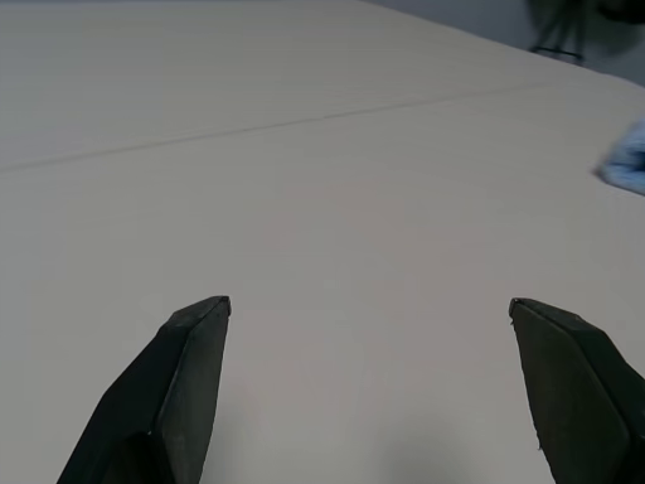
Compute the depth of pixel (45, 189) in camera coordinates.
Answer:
The camera is 0.328 metres from pixel (45, 189).
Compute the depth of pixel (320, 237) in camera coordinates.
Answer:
The camera is 0.316 metres from pixel (320, 237).
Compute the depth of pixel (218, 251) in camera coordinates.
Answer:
The camera is 0.292 metres from pixel (218, 251).
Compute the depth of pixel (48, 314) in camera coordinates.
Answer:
The camera is 0.238 metres from pixel (48, 314).
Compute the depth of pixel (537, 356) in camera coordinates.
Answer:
The camera is 0.108 metres from pixel (537, 356).
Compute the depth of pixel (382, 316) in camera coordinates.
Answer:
The camera is 0.261 metres from pixel (382, 316).
